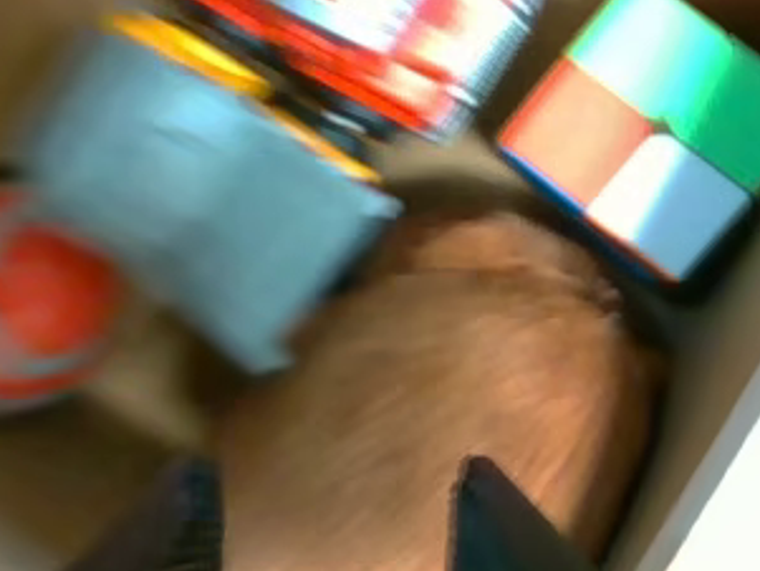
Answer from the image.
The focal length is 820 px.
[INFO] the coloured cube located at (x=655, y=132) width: 5 cm
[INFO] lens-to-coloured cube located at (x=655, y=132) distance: 18 cm
